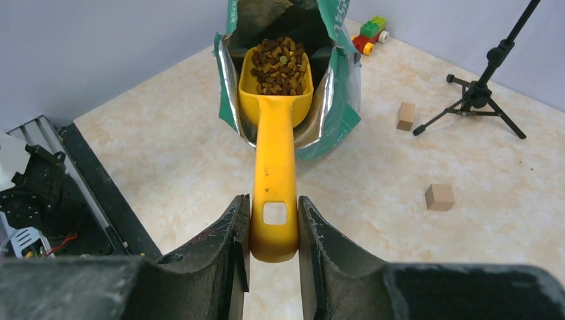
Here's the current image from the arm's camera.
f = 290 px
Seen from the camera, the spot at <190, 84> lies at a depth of 66.4 cm.
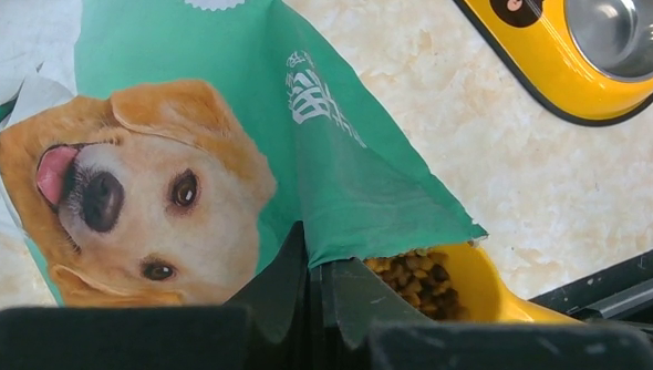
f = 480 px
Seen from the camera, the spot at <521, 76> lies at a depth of 47.9 cm.
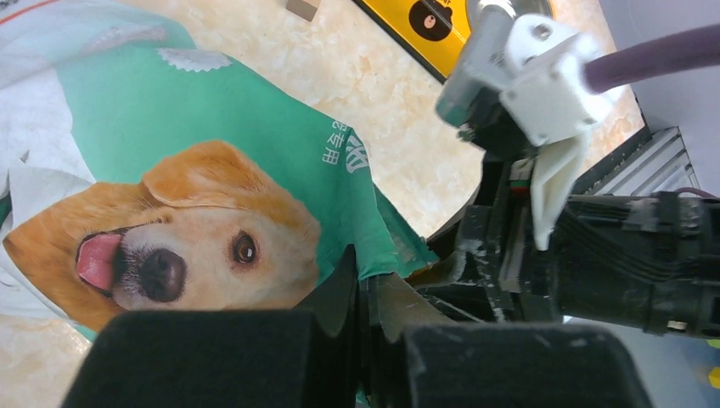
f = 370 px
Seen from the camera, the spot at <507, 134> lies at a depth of 11.3 cm.
